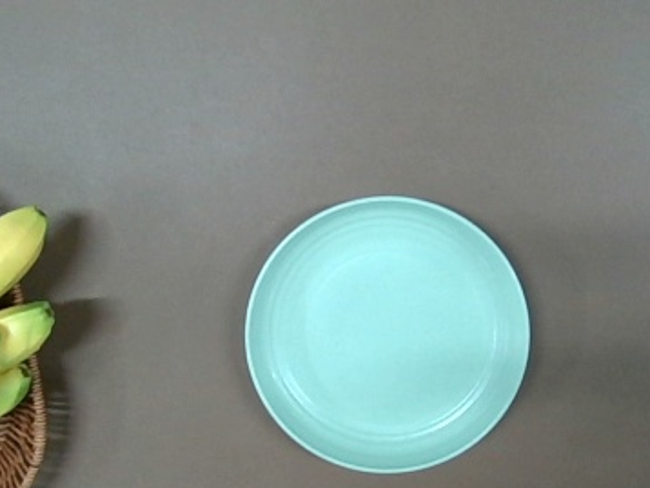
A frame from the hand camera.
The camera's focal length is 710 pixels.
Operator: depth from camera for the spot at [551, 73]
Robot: Around 48.6 centimetres.
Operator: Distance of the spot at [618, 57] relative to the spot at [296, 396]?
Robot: Around 32.6 centimetres.
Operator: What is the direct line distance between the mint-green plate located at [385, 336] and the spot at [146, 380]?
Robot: Around 18.4 centimetres.
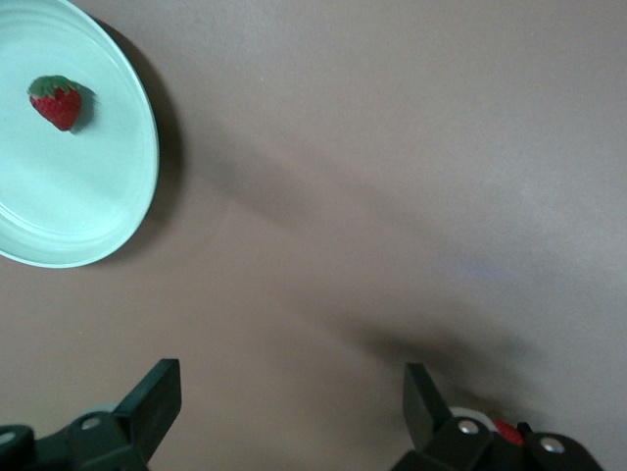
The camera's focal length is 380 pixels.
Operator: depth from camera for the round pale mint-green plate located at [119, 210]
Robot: Around 29.8 centimetres.
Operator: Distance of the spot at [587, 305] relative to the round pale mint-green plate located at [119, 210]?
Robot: Around 37.6 centimetres.
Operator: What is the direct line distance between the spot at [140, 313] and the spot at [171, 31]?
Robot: Around 23.0 centimetres.
